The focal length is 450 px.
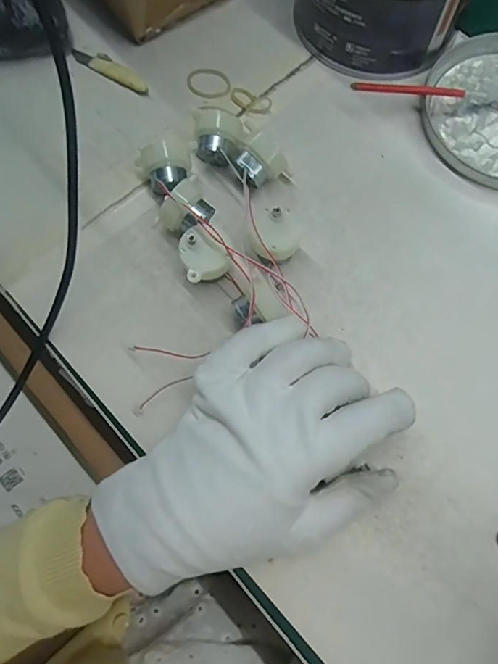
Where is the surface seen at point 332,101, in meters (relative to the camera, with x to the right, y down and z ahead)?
(0.062, -0.171, 0.337)

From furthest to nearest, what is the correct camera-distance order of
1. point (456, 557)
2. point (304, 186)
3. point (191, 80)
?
point (191, 80) → point (304, 186) → point (456, 557)

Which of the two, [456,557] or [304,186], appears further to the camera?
[304,186]

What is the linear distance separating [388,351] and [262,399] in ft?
0.326

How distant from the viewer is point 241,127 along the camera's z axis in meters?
0.302

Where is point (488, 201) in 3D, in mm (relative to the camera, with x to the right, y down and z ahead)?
(164, -89, 303)

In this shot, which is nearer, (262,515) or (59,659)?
(262,515)

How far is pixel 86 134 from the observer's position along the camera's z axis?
332mm

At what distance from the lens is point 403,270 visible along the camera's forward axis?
29.1 centimetres

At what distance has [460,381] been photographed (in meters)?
0.269

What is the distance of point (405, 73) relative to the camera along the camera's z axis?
337 mm

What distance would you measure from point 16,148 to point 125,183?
95mm

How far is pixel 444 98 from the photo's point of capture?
0.333m

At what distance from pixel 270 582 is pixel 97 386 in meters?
0.148

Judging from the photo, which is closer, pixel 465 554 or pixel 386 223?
pixel 465 554

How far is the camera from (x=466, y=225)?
29.7cm

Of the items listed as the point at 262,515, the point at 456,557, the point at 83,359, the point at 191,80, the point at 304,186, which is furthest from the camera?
the point at 191,80

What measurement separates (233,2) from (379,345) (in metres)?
0.303

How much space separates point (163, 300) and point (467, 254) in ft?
0.659

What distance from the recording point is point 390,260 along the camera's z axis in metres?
0.294

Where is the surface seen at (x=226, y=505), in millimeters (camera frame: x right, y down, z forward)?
(-10, 80, 203)

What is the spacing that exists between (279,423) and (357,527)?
8.3 centimetres

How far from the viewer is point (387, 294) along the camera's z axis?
11.31 inches
